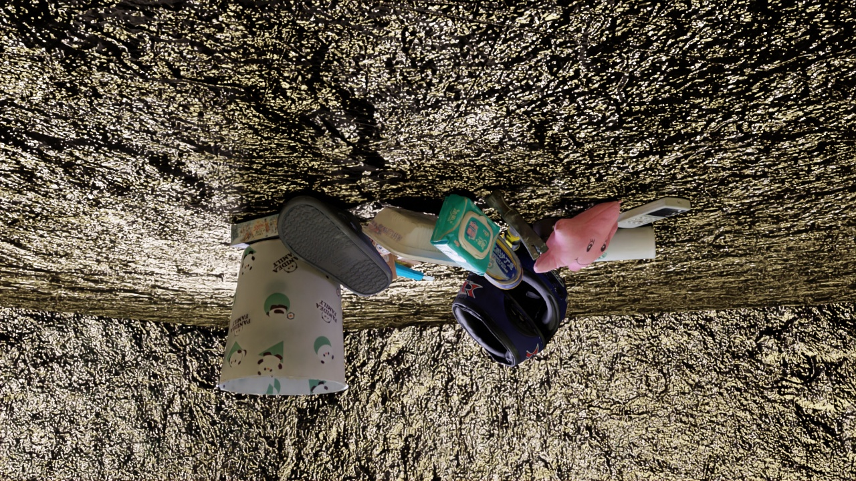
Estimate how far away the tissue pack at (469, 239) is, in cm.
101.8
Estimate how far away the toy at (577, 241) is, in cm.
107.7
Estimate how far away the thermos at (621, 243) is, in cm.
125.2
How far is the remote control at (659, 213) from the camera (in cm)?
110.2
